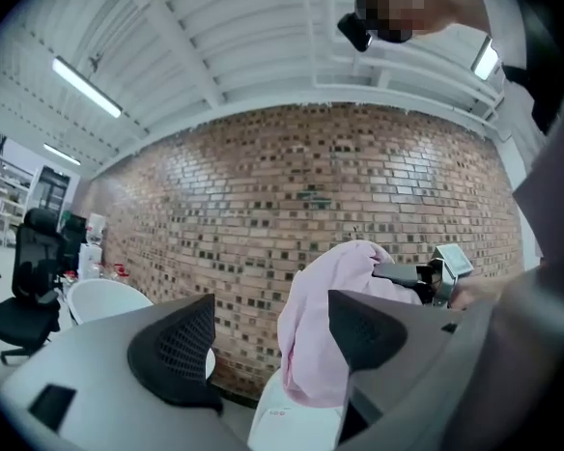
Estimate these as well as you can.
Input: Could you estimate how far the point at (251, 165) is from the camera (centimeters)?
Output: 101.0 cm
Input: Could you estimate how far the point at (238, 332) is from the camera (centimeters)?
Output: 78.8 cm
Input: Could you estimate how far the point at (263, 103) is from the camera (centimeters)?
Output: 114.2 cm
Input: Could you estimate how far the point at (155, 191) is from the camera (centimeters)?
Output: 119.2 cm
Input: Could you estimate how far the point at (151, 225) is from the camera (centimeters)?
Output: 110.6 cm
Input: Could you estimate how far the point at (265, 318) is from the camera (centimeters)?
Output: 78.3 cm
